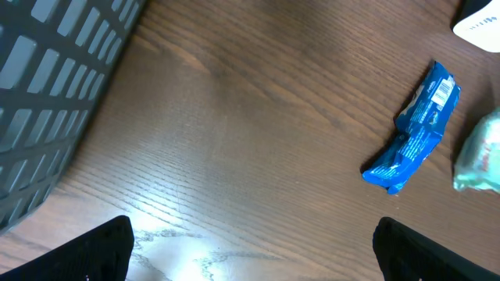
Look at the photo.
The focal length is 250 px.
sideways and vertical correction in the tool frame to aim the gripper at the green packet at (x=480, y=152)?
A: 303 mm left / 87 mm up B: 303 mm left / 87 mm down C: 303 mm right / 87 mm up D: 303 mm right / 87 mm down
D
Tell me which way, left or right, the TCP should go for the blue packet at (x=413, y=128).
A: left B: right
B
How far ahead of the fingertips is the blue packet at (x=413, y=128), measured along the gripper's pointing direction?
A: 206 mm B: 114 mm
A
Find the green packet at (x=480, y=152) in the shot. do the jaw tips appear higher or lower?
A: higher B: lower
B
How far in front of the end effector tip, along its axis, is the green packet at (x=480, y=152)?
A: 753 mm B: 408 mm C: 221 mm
C
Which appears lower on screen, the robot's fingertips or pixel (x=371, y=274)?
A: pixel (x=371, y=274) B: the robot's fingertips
A
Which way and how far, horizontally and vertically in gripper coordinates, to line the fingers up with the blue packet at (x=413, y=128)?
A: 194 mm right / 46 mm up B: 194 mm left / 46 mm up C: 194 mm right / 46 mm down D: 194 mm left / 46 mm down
C
